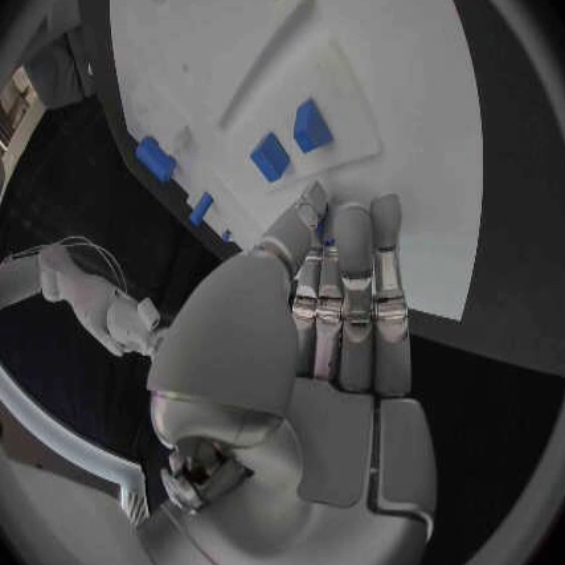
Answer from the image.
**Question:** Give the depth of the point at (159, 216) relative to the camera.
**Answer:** That's 0.944 metres.

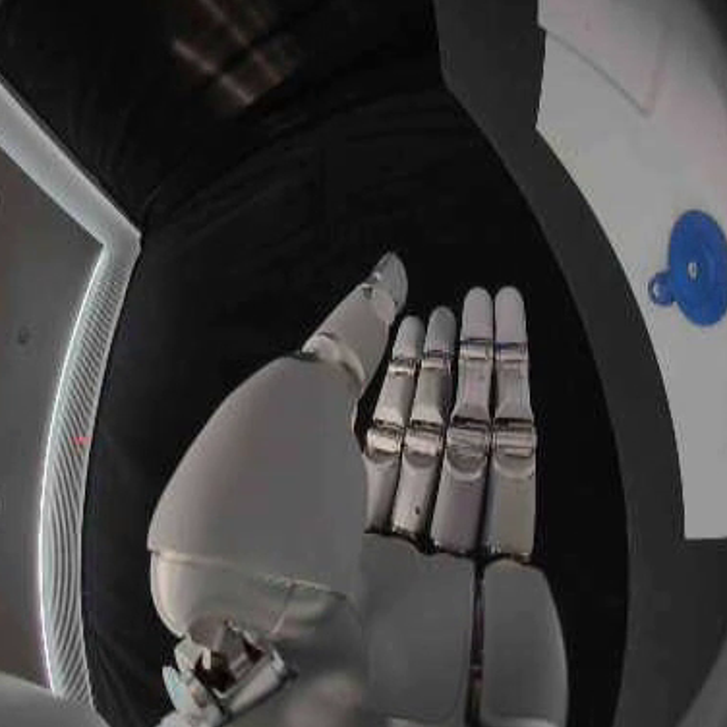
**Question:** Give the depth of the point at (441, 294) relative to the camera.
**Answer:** That's 0.665 metres.

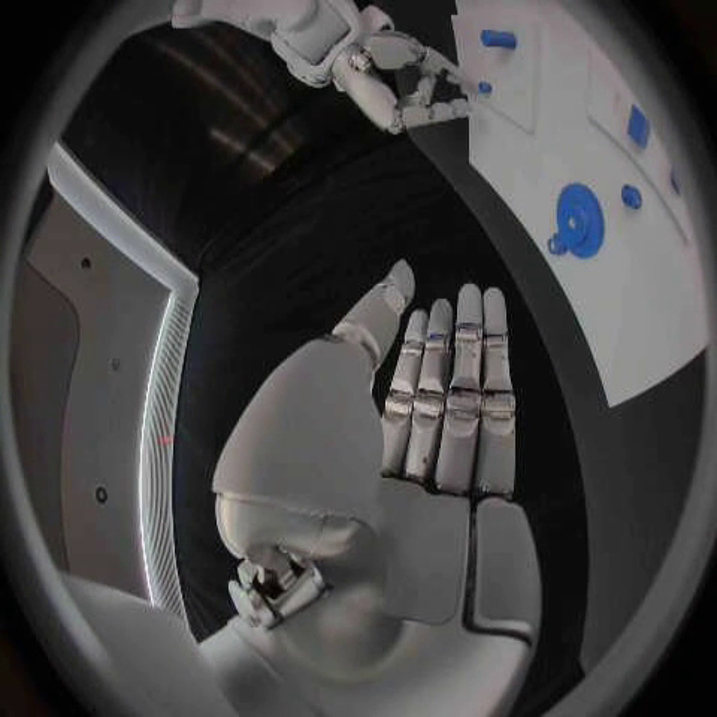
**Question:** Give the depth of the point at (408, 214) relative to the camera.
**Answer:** That's 0.804 metres.

